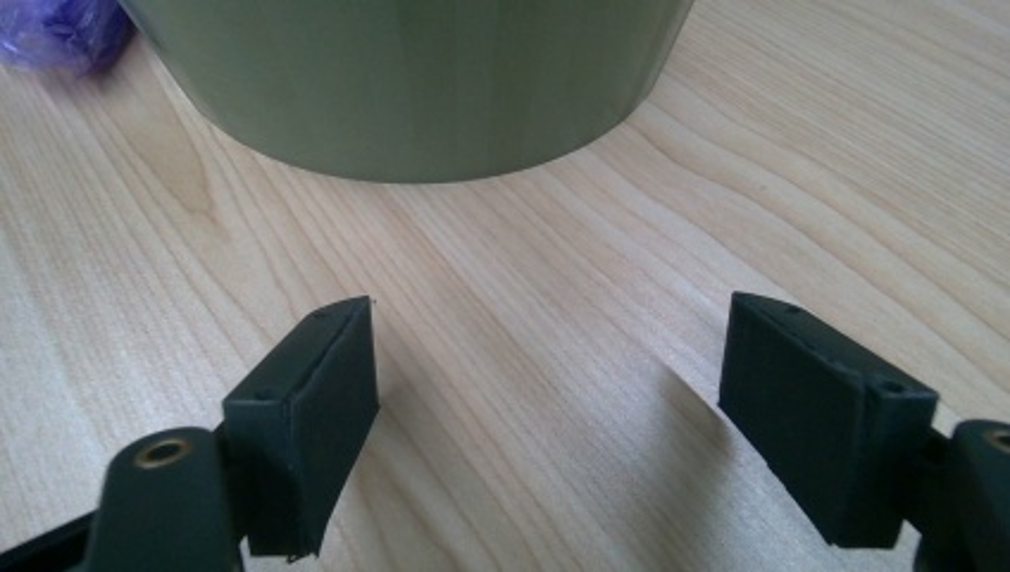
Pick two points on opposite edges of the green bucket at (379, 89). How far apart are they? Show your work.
Actual size ~ 12.2 cm
Opposite edges: (186, 91), (646, 91)
Size in pixels = 646 - 186 = 460 px
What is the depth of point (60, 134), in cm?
13.6
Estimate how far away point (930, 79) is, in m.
0.169
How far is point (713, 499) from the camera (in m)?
0.098
